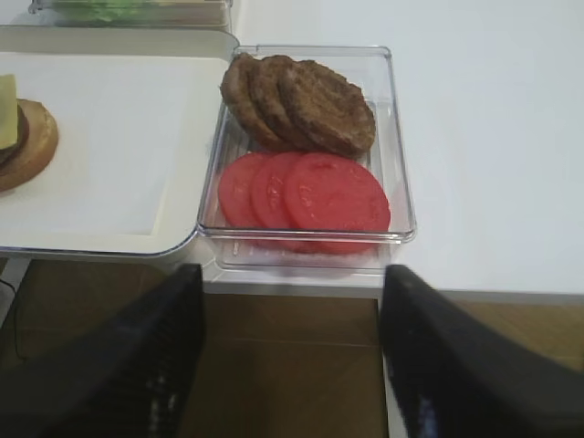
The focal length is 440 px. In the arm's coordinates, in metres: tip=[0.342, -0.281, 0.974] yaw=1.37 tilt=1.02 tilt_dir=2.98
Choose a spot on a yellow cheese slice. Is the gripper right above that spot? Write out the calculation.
Yellow cheese slice: pixel (9, 104)
Where the gripper would land: (306, 419)
Error right in the picture ≈ -0.219 m
Error up in the picture ≈ 0.209 m
Picture right, in the arm's axes = (cos(yaw), sin(yaw)) = (cos(1.37), sin(1.37)) = (0.199, 0.980)
Picture up, in the arm's axes = (-sin(yaw), cos(yaw)) = (-0.980, 0.199)
Move = error right × picture right + error up × picture up = -0.219 × (0.199, 0.980) + 0.209 × (-0.980, 0.199) = (-0.248, -0.173) m
Target = tip + move = (0.342, -0.281) + (-0.248, -0.173) = (0.094, -0.454) m
Distance to move = √((-0.248)² + (-0.173)²) = 0.302 m
Lined up (within 0.02 m)? 0.302 ≥ 0.02, so no
